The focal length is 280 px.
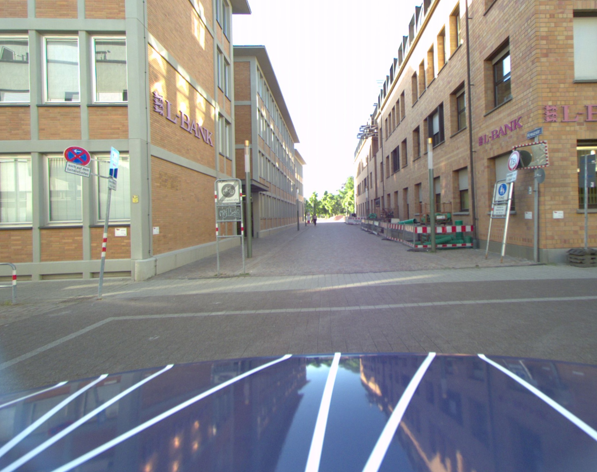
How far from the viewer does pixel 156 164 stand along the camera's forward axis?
891cm

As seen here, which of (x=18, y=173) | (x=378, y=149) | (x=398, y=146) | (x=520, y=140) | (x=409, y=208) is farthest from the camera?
(x=378, y=149)

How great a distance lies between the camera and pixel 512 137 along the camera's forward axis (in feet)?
26.0

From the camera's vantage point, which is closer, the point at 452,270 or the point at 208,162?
the point at 452,270

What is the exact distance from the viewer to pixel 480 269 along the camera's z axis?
7714 mm

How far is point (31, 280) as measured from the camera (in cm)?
845

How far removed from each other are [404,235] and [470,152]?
4833mm

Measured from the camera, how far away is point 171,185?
32.0ft

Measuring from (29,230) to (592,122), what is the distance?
50.9ft

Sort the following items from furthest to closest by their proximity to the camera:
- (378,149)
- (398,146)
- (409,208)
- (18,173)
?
1. (378,149)
2. (398,146)
3. (409,208)
4. (18,173)

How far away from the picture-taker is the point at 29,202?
27.3 ft

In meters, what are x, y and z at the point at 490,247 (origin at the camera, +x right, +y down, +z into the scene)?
(7.25, 0.46, 9.64)

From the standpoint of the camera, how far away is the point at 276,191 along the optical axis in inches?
1097

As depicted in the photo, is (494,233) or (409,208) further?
(409,208)

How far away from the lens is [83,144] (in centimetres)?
807

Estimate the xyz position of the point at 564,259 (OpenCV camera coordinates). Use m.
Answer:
(7.57, 0.68, 6.97)

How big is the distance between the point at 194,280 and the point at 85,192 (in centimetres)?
364

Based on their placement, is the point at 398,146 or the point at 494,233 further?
the point at 398,146

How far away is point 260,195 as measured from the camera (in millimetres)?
22019

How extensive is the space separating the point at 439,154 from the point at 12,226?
16402 millimetres

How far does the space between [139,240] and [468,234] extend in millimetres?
11220

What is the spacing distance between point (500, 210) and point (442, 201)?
247 inches

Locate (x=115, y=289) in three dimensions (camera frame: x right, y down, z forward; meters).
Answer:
(-4.49, 1.28, 7.94)
